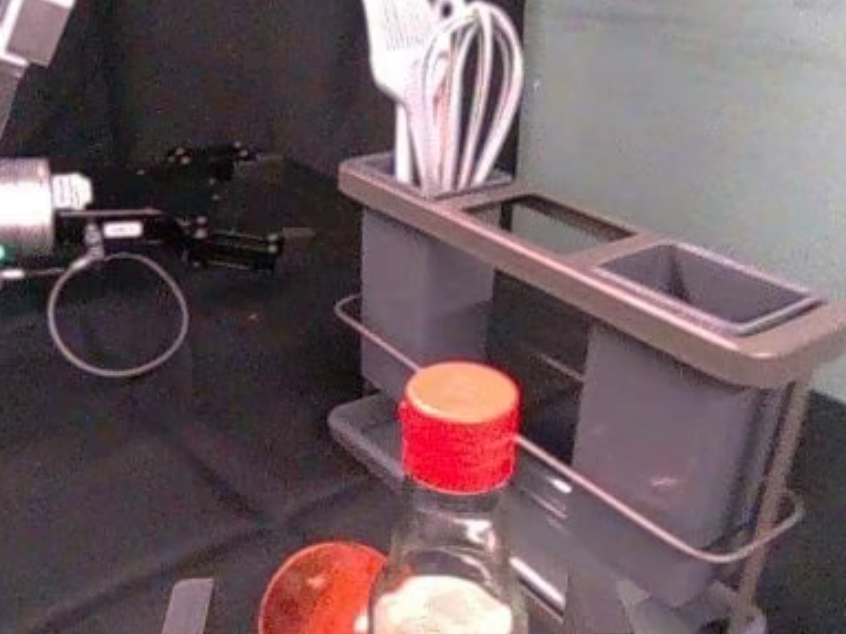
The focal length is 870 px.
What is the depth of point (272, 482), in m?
0.47
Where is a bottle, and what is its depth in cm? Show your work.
Position in the image: (449, 624)
Opposite edges: (384, 569), (512, 573)
Span in pixels = sqrt((512 - 384)**2 + (573 - 569)**2) = 128 px
Actual span ~ 3.4 cm
Distance = focal length * actual span / span in pixels = 870 * 3.4 / 128 = 23.1 cm
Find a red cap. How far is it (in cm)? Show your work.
Position in the image: (458, 403)
Opposite edges: (459, 363), (459, 491)
Span in pixels = 491 - 363 = 128 px
Actual span ~ 3.5 cm
Distance = focal length * actual span / span in pixels = 870 * 3.5 / 128 = 23.8 cm
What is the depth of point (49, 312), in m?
0.62
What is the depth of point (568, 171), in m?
1.04
